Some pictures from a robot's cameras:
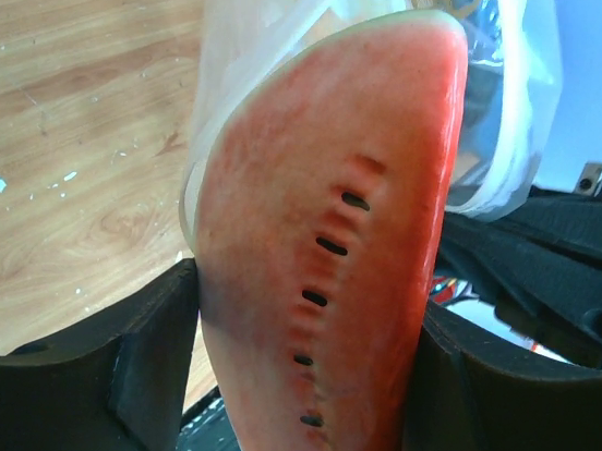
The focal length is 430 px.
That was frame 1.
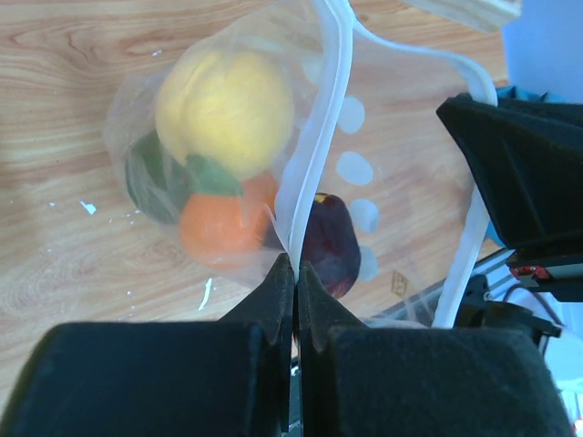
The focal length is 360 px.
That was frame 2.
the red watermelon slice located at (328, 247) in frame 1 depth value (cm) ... 9.5
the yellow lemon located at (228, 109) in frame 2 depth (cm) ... 18.4
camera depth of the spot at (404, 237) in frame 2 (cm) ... 48.3
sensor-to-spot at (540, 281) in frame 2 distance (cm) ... 15.9
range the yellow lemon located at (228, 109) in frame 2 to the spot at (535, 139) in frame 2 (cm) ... 14.2
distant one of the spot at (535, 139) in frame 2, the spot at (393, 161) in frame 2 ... spot at (393, 161) in frame 2
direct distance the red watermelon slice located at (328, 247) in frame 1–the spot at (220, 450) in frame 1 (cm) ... 35.7
